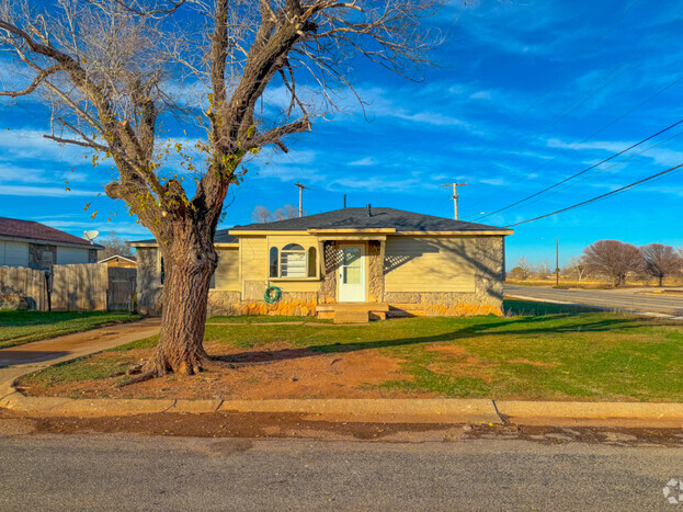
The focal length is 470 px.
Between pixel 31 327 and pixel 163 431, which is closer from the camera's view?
pixel 163 431

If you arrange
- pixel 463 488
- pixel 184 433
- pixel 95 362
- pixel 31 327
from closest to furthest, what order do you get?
1. pixel 463 488
2. pixel 184 433
3. pixel 95 362
4. pixel 31 327

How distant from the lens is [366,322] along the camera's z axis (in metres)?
14.4

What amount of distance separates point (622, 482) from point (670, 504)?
0.41 meters

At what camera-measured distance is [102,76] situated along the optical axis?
24.6ft

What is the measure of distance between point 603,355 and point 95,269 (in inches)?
686

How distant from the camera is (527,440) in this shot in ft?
16.3

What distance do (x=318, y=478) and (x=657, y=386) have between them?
5459 mm

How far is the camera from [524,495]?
12.1 ft

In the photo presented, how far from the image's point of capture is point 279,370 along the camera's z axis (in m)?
7.79

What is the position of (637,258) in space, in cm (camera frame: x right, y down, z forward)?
(3917, 30, 6202)

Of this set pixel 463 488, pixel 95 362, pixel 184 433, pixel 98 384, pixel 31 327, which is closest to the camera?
pixel 463 488

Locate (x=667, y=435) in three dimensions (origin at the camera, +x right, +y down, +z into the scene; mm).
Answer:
(3555, 1964, 5118)

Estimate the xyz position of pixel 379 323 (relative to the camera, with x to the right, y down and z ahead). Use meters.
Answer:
(1.16, 2.06, 14.17)

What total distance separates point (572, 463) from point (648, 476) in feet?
1.91

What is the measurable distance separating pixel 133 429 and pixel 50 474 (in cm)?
127

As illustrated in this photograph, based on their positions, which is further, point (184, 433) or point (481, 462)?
point (184, 433)

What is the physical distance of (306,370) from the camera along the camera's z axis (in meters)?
7.77

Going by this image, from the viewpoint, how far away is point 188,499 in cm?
359

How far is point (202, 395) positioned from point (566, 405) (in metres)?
4.74

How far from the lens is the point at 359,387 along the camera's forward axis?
22.1 feet

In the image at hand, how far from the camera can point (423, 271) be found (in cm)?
1612
